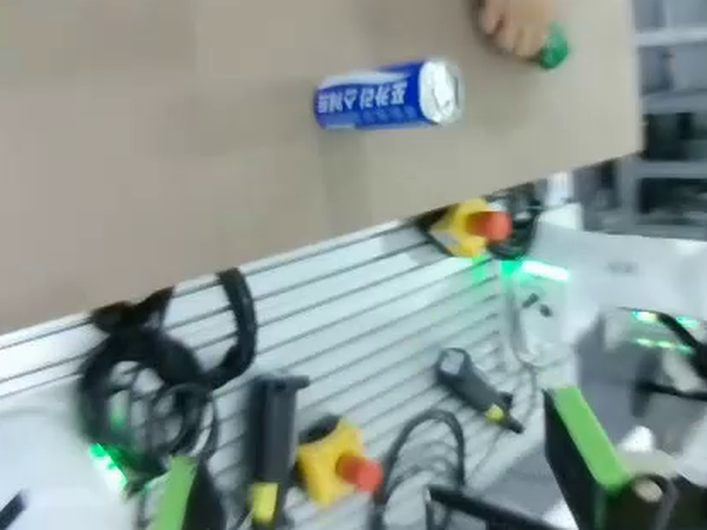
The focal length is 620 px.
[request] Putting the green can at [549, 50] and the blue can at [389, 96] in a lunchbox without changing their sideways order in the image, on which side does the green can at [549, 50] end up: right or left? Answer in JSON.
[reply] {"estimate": "right"}
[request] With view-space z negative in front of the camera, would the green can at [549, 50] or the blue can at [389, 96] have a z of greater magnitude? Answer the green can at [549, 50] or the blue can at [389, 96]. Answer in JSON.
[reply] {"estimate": "the green can"}
